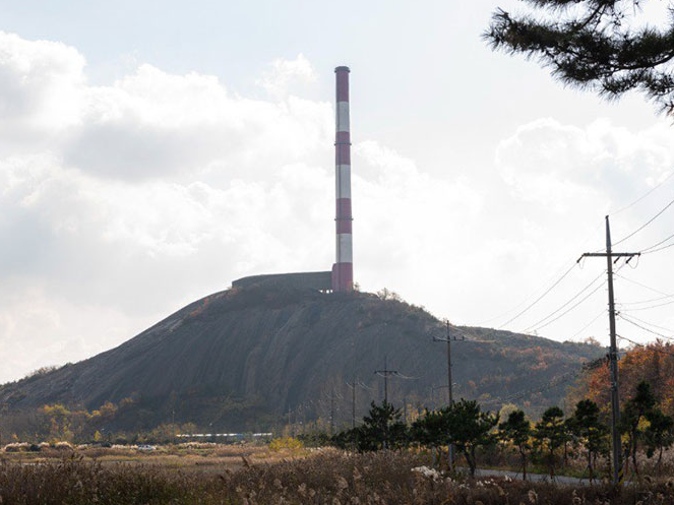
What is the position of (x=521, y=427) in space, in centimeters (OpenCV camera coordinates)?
(936, 891, 4380)

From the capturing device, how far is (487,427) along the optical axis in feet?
136

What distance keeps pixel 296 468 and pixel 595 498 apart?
916cm

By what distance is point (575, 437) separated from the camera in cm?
5506

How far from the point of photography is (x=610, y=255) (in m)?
42.1

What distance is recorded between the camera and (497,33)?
13288mm

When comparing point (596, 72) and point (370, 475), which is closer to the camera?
point (596, 72)

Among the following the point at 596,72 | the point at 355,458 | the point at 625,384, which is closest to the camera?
the point at 596,72

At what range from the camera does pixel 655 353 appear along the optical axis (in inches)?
3160

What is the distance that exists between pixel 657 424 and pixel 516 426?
289 inches

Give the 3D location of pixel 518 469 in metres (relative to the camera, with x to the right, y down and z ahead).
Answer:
(10.80, 12.94, 51.09)

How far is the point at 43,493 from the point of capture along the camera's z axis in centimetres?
1827

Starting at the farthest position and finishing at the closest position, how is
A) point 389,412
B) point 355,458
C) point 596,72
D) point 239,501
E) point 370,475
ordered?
point 389,412 > point 355,458 > point 370,475 > point 239,501 > point 596,72

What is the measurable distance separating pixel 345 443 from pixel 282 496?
137 feet

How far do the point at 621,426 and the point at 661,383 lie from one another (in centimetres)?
3602

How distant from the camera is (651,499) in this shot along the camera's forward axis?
846 inches

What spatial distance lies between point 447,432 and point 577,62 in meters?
32.8

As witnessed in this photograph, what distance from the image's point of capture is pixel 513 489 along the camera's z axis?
26.6 m

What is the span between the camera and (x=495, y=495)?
23201mm

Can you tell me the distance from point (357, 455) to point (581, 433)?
65.7 feet

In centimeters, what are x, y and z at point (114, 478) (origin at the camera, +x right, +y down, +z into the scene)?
(-538, 545, 2037)

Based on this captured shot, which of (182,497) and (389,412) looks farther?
(389,412)

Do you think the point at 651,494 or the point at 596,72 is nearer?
the point at 596,72
